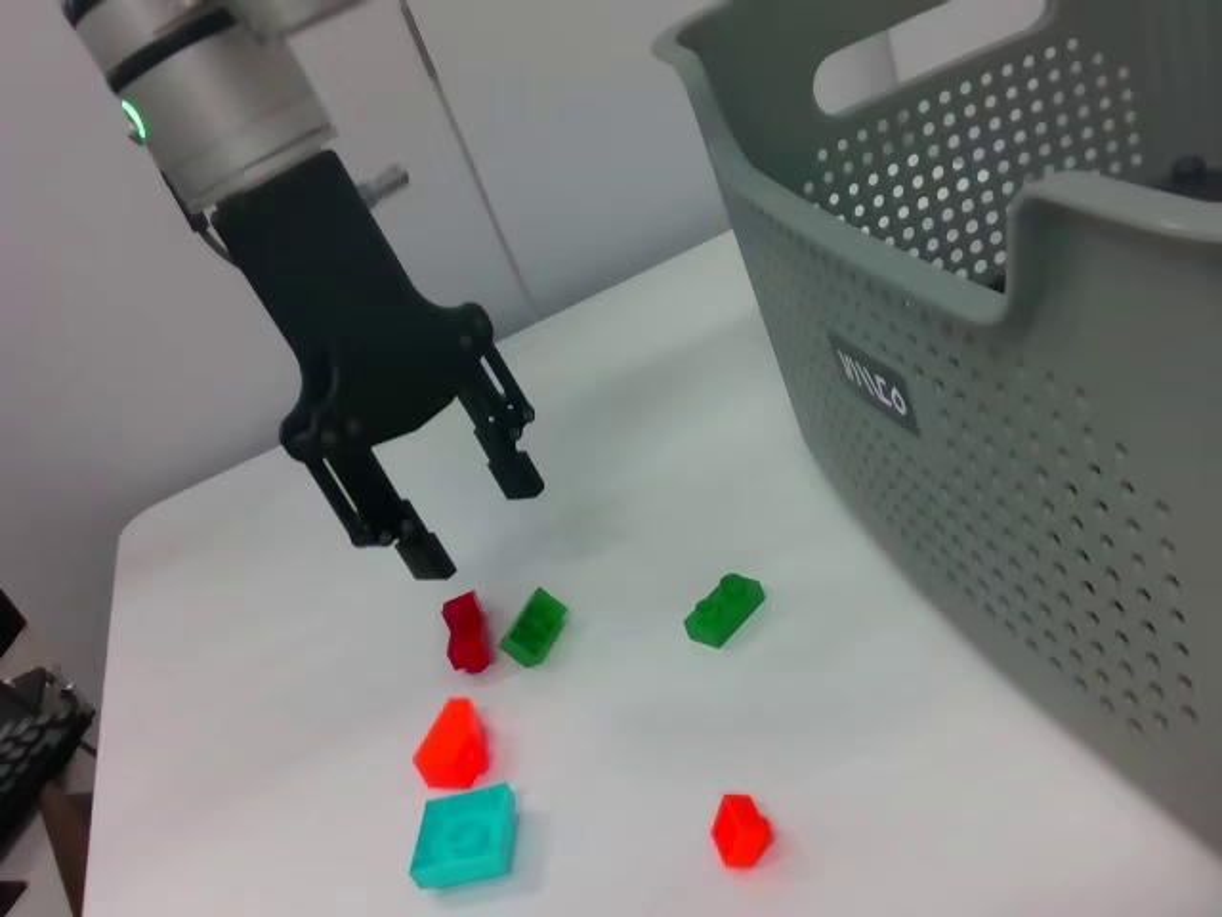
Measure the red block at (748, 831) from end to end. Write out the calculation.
Physical size: about 1.8 cm
Edges: (713, 831), (770, 831)
Apparent size = 770 - 713 = 57 px
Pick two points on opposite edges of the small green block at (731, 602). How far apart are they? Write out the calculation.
Physical size: about 3.3 cm
Edges: (696, 640), (752, 580)
Apparent size = sqrt((752 - 696)^2 + (640 - 580)^2) = 82 px
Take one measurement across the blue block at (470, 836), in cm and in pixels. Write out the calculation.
Physical size: about 3.4 cm
Edges: (415, 848), (514, 827)
Apparent size = sqrt((514 - 415)^2 + (848 - 827)^2) = 101 px
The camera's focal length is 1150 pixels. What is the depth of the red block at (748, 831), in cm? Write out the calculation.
Depth = focal length * physical size / apparent size = 1150 * 1.8 / 57 = 36.3 cm
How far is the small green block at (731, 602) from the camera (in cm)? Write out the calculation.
Depth = focal length * physical size / apparent size = 1150 * 3.3 / 82 = 46.3 cm
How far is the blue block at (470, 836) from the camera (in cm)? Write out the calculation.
Depth = focal length * physical size / apparent size = 1150 * 3.4 / 101 = 38.7 cm
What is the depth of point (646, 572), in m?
0.51
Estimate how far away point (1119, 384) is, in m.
0.23
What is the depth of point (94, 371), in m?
0.74
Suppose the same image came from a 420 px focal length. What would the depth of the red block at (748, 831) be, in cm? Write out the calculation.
Depth = focal length * physical size / apparent size = 420 * 1.8 / 57 = 13.3 cm
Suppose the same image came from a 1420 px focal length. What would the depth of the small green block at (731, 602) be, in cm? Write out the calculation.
Depth = focal length * physical size / apparent size = 1420 * 3.3 / 82 = 57.1 cm
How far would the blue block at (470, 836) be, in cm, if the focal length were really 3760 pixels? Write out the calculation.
Depth = focal length * physical size / apparent size = 3760 * 3.4 / 101 = 126.6 cm
